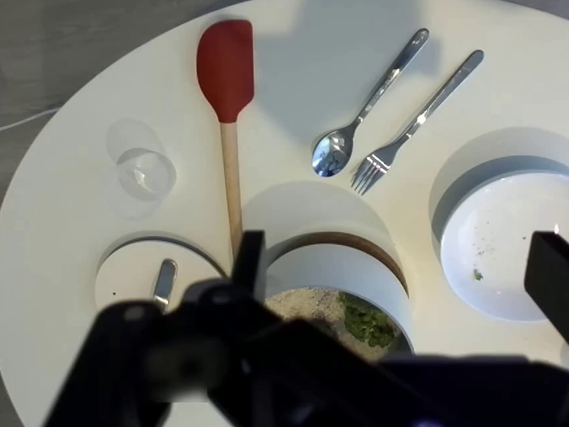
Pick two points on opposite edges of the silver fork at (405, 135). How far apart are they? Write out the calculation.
Real size ≈ 19.5 cm
Endpoints: (353, 188), (483, 57)
Size in pixels = √((483 - 353)² + (188 - 57)²) = 185 px
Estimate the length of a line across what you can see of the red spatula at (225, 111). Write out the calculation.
Real size ≈ 21.9 cm
Endpoints: (223, 21), (228, 211)
Size in pixels = √((228 - 223)² + (211 - 21)²) = 190 px
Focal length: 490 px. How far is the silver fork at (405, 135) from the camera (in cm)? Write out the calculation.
Distance from the camera = focal length · real size / size in pixels = 490 · 19.5 / 185 = 51.6 cm
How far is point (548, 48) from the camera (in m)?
0.479
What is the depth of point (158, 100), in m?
0.563
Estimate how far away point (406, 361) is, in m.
0.097
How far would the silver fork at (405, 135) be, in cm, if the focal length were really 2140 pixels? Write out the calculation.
Distance from the camera = focal length · real size / size in pixels = 2140 · 19.5 / 185 = 225.6 cm
